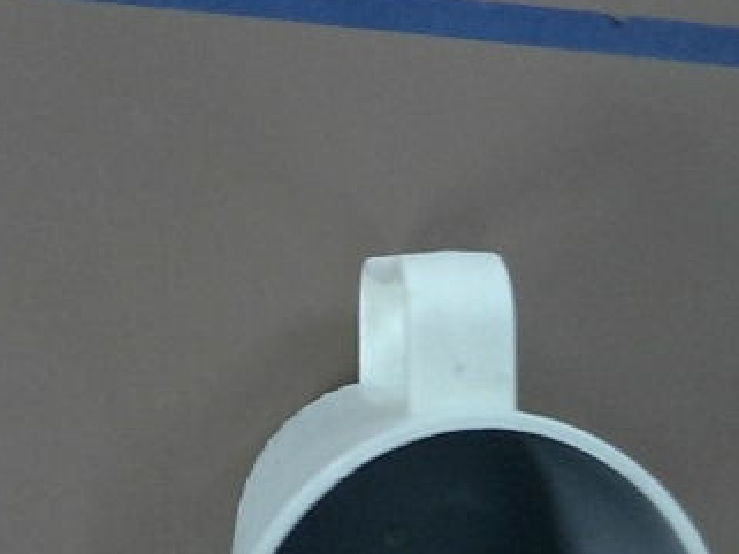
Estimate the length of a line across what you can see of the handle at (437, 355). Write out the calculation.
True size ≈ 3.1 cm
Endpoints: (437, 254), (437, 410)
Apparent size = 410 - 254 = 156 px
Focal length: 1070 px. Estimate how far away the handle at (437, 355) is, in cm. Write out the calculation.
Distance = focal length * true size / apparent size = 1070 * 3.1 / 156 = 21.3 cm
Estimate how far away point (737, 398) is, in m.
0.269
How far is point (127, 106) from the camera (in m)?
0.260
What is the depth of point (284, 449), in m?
0.235
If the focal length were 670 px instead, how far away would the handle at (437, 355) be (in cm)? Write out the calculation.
Distance = focal length * true size / apparent size = 670 * 3.1 / 156 = 13.3 cm
